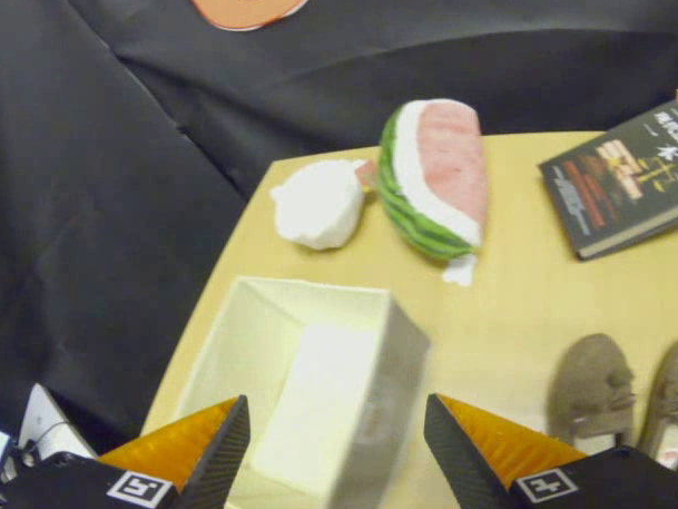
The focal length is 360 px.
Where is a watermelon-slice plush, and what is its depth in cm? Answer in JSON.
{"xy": [432, 183], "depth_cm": 42.6}
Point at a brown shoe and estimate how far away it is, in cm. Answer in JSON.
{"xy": [590, 394], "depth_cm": 24.8}
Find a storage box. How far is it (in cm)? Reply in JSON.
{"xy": [314, 346], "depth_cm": 45.6}
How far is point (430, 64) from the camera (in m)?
0.611
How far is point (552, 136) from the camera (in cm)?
54.6
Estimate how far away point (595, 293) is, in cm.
35.7
